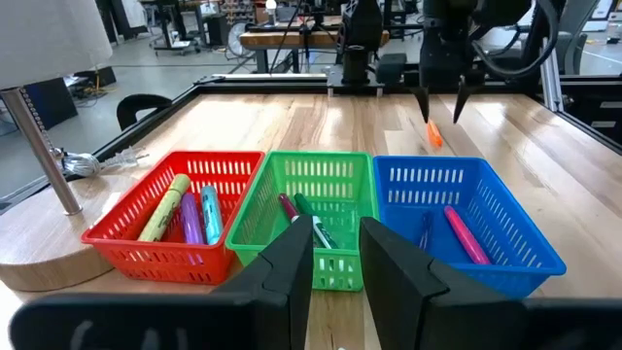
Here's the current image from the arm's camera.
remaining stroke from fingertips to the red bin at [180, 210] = 20.2 centimeters
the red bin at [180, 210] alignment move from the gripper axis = Left: 15.1 centimeters and down: 9.1 centimeters
